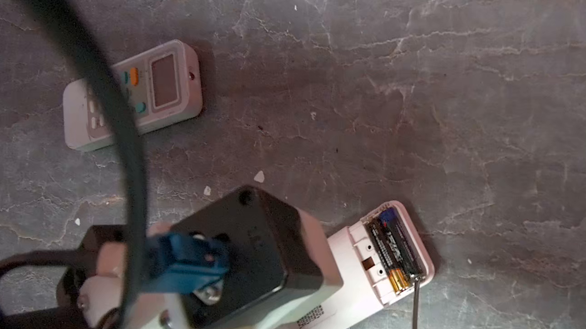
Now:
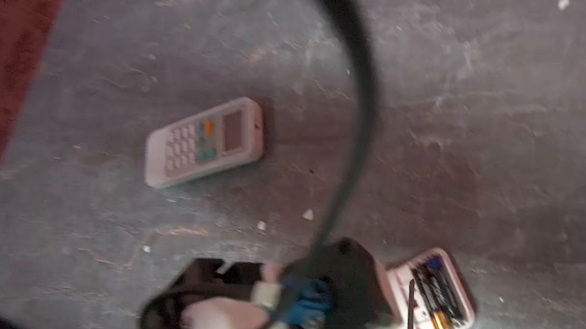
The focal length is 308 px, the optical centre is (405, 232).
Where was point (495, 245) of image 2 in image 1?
[463, 204]
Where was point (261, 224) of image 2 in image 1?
[207, 190]
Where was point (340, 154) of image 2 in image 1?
[291, 106]
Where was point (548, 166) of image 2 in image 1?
[520, 115]
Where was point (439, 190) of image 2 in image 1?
[403, 145]
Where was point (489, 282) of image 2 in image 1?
[457, 244]
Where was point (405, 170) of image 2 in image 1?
[365, 123]
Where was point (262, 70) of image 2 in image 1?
[195, 7]
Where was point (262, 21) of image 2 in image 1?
out of view
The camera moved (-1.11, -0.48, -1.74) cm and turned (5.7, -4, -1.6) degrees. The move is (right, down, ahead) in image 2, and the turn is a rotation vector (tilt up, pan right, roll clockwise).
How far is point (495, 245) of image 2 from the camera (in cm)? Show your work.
In image 1: (463, 204)
Lens distortion: small
Without the rotation = (463, 204) rotated by (-5.7, 4, 1.6) degrees = (486, 236)
Shift in x = 486 − 495 = -9 px, too small to triangulate
Depth by eye ≈ 20.9 cm
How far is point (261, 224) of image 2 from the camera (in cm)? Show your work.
In image 1: (207, 190)
Lens distortion: small
Without the rotation = (207, 190) rotated by (-5.7, 4, 1.6) degrees = (238, 217)
Shift in x = 238 − 261 = -23 px
Pixels from centre = 238 − 405 = -167 px
Depth = (focal length × move right − pixels from centre × move ahead) / shift = (308 × (-1.11) − (-167) × (-1.74)) / (-23) = (-341.88 − 290.58) / (-23) = -632.46 / (-23) = 27.5 cm
